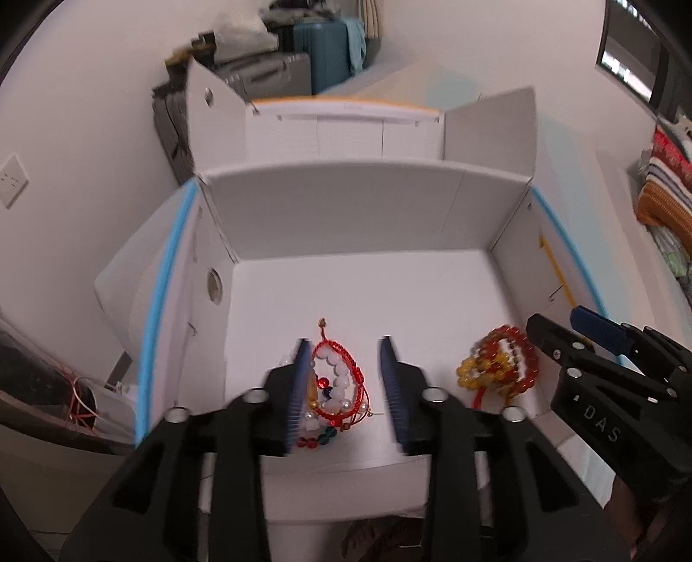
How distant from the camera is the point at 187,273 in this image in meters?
0.168

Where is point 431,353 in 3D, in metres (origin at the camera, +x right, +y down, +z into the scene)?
(0.085, 0.067, 0.241)

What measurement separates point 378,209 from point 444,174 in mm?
72

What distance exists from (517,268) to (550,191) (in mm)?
387

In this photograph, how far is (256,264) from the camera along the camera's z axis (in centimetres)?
28.4

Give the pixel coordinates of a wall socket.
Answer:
[11, 179]

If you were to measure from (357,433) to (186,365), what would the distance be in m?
0.147

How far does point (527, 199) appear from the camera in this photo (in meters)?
0.231

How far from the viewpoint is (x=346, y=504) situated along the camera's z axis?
16.7cm

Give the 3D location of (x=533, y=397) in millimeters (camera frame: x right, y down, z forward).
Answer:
(203, 121, 213)

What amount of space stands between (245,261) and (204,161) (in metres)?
0.123

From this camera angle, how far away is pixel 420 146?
0.406 metres

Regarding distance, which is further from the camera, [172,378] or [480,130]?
[480,130]

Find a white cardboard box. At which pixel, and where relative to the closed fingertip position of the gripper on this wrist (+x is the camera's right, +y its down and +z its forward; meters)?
(358,276), offset (0.016, -0.043, 0.153)

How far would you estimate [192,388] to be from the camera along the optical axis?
0.512 ft

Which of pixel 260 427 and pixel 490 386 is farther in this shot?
pixel 490 386

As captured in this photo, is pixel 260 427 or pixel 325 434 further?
pixel 325 434

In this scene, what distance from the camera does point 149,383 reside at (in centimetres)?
10.7

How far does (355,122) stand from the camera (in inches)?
14.86
